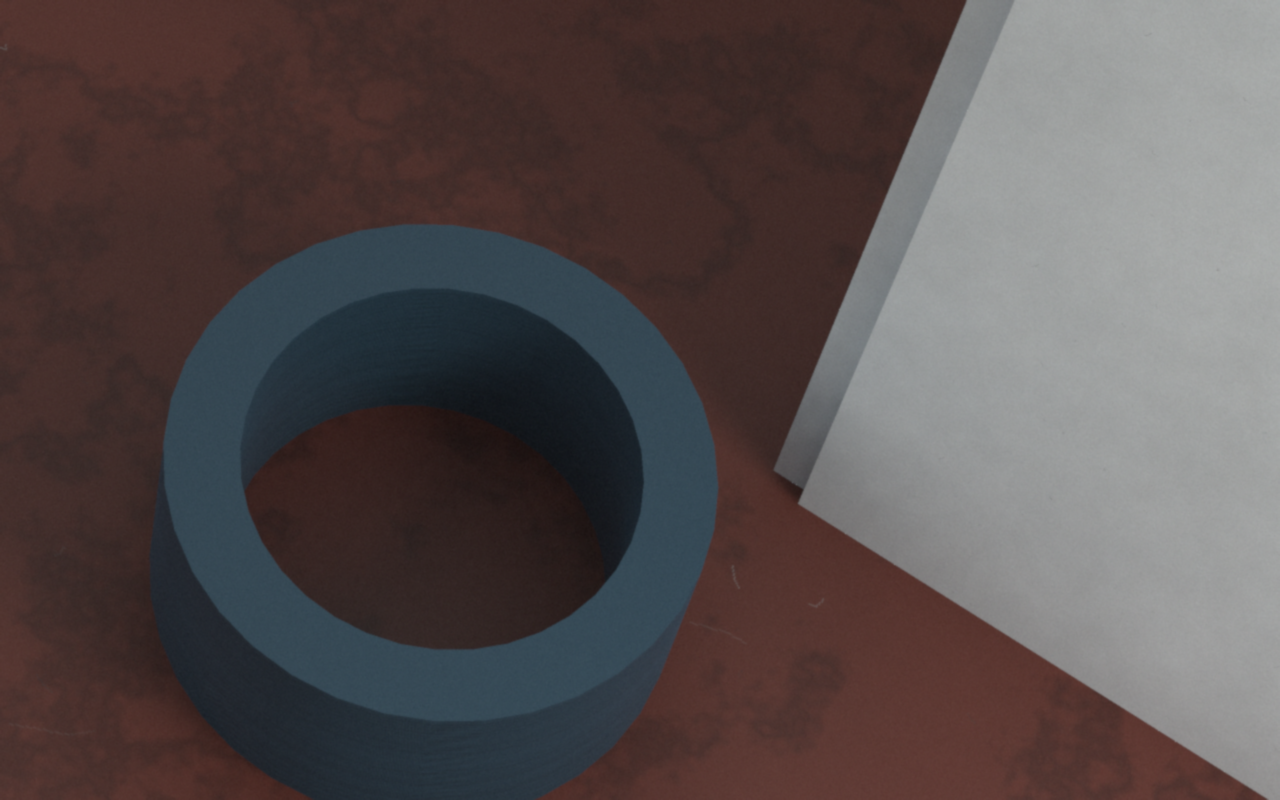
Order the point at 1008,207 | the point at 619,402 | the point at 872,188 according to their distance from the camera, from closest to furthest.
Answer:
the point at 1008,207 → the point at 619,402 → the point at 872,188

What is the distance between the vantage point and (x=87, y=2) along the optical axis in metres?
0.86

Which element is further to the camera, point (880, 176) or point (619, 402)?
point (880, 176)

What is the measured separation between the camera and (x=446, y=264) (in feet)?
2.58

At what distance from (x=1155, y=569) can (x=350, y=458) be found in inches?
6.40

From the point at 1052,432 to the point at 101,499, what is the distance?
189mm

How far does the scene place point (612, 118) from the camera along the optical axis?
86.5 centimetres

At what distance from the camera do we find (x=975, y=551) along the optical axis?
31.67 inches

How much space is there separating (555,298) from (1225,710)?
0.15m

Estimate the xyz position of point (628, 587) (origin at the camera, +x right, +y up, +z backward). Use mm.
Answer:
(-2, -35, -760)

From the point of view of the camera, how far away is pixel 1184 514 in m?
0.75

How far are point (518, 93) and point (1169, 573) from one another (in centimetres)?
18.4

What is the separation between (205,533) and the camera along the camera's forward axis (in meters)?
0.75

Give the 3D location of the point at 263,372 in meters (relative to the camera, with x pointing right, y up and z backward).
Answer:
(-0.071, 0.005, -0.769)

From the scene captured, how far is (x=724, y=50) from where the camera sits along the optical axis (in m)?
0.88

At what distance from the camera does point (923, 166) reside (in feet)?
2.37

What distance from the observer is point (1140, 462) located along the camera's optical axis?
74.9 centimetres

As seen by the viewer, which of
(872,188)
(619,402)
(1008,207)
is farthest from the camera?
(872,188)

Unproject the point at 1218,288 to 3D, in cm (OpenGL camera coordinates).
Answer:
(9.8, 1.9, -69.6)

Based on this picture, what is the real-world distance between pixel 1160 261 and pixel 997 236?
0.03 meters

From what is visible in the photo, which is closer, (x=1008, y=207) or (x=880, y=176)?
(x=1008, y=207)

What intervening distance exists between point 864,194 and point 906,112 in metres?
0.02
